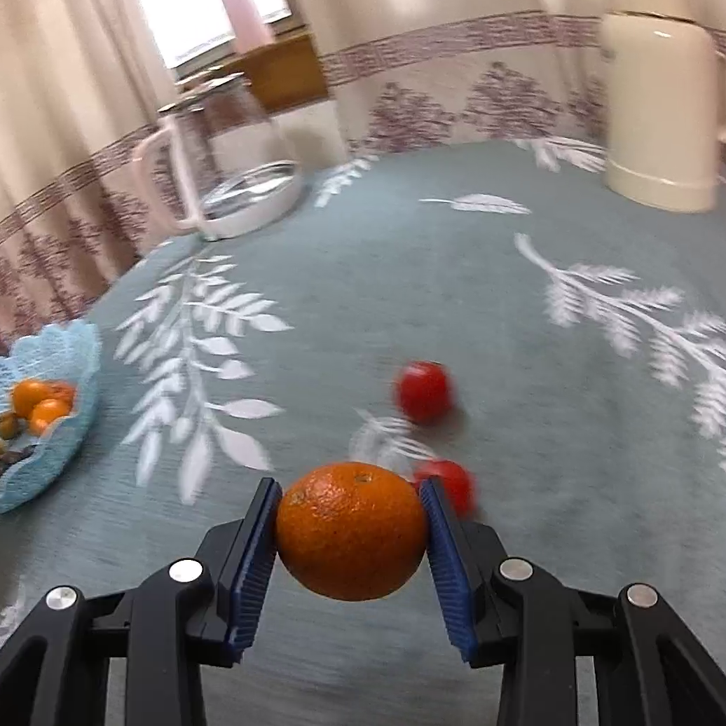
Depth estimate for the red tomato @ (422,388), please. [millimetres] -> It's about 204 millimetres away.
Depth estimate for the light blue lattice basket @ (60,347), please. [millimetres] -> It's about 341 millimetres away.
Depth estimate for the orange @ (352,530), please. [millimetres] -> It's about 96 millimetres away.
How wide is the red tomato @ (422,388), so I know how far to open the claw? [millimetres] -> Just about 28 millimetres.
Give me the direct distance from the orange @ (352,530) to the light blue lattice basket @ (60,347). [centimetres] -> Somewhere around 37.4 centimetres.
